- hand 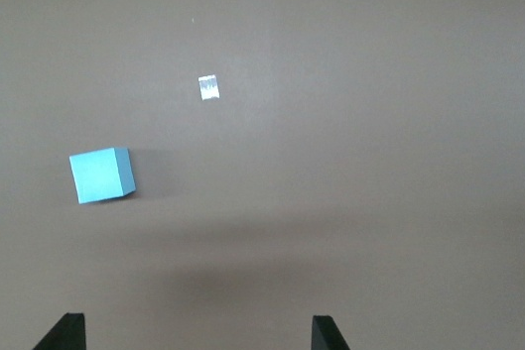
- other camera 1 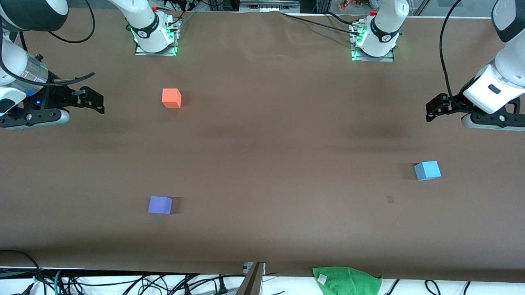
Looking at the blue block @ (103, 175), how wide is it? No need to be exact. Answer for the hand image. The true width of the blue block @ (103, 175) is 3 inches.
